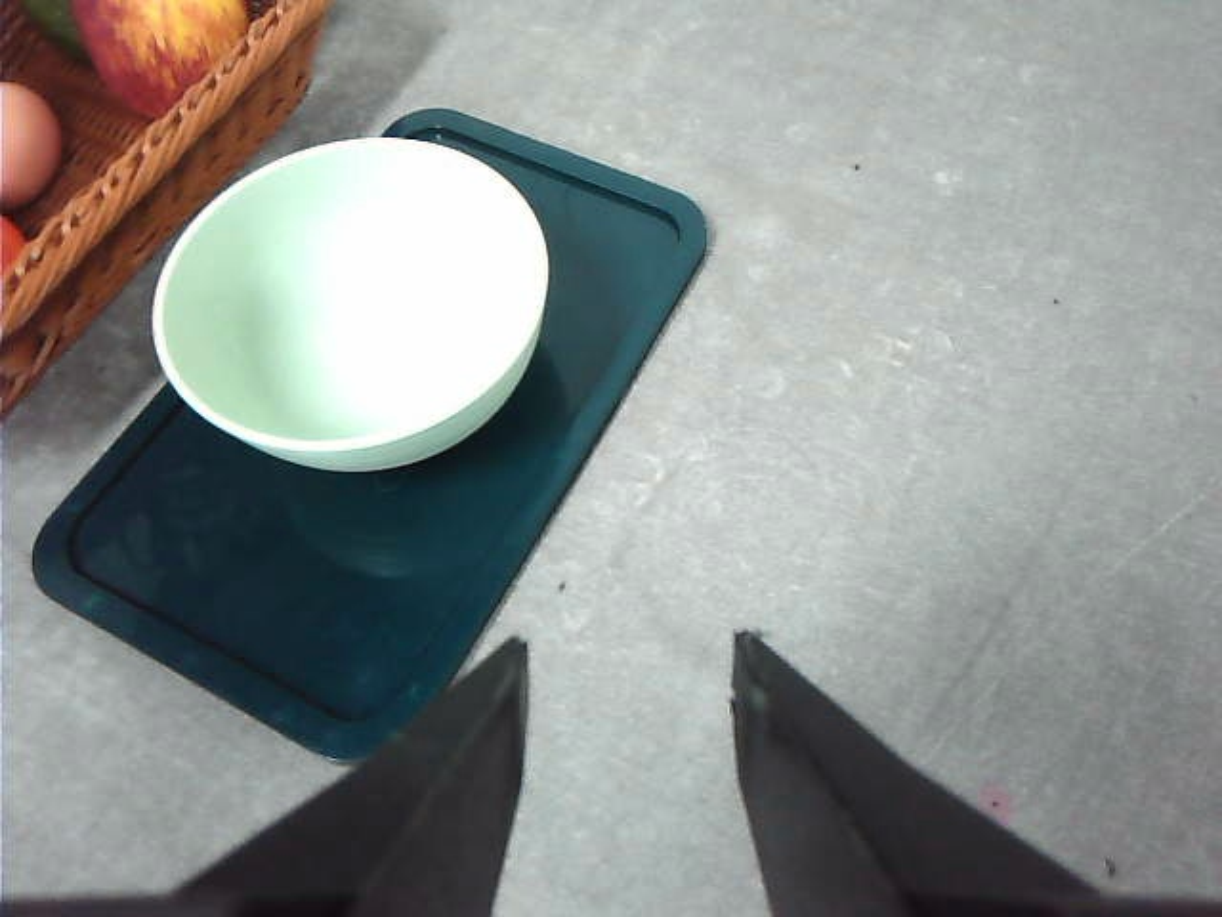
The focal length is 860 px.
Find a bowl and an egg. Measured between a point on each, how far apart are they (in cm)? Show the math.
Bowl: pixel (350, 304), depth ≈ 35.1 cm
Egg: pixel (31, 144), depth ≈ 37.5 cm
Gap across the image ≈ 16.4 cm
Depth gap = 37.5 − 35.1 = 2.4 cm
Total distance = √(gap across the image² + depth gap²) = √(16.4² + 2.4²) = 16.6 cm
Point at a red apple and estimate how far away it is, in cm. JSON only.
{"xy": [149, 48], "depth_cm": 35.5}
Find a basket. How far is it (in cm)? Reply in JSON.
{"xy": [134, 176], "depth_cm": 32.3}
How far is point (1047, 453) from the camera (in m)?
0.334
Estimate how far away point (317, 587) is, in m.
0.310
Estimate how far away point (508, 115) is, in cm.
42.1
